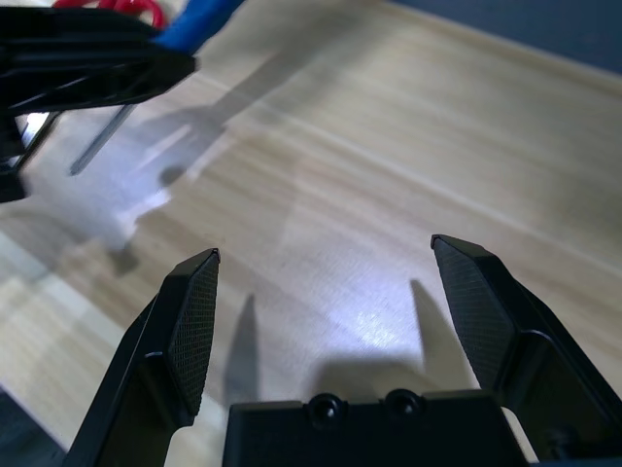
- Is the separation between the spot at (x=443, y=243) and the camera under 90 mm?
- no
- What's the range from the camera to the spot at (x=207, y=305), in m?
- around 0.115 m
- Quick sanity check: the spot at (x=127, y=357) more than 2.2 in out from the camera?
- yes
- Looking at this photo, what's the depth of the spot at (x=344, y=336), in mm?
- around 182 mm
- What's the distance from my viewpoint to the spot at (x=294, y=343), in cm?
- around 18.3 cm
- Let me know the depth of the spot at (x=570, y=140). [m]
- around 0.207 m
